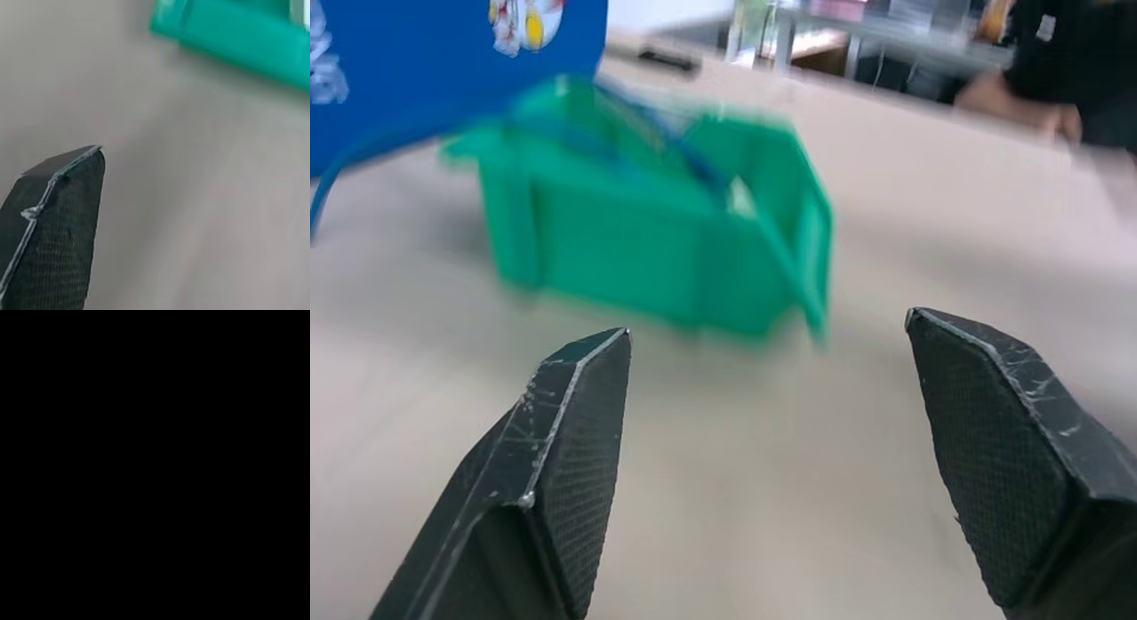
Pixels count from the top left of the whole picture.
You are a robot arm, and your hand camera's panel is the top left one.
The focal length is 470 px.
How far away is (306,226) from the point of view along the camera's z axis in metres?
0.196

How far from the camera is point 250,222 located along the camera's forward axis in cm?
19.6

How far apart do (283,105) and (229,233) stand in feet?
0.266

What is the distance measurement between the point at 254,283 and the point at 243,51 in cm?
10.4

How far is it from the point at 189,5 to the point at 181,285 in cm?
12.3

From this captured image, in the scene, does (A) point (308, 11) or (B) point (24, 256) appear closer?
(B) point (24, 256)

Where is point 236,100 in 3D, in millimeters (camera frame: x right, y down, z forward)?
(41, -28, 236)

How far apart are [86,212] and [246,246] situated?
112 mm

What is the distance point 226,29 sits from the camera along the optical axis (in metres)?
0.215

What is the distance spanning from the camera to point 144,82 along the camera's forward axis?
234 mm

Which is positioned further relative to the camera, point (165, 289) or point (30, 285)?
point (165, 289)

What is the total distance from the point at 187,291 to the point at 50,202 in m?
0.113

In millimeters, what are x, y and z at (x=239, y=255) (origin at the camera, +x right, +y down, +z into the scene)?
(33, 39, 187)

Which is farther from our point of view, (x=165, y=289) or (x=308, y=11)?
(x=308, y=11)

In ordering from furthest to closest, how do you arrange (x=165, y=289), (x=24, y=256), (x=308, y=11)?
(x=308, y=11)
(x=165, y=289)
(x=24, y=256)

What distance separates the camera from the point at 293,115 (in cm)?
23.5

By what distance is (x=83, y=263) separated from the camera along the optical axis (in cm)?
9.0

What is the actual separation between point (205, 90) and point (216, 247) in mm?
84

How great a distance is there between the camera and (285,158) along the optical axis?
218 millimetres

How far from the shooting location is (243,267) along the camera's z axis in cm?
18.4

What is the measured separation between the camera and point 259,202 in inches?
7.94

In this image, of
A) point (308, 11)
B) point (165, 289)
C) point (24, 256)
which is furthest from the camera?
point (308, 11)

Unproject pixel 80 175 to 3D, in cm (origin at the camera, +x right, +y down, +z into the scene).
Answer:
(-1.3, 0.4, 8.9)
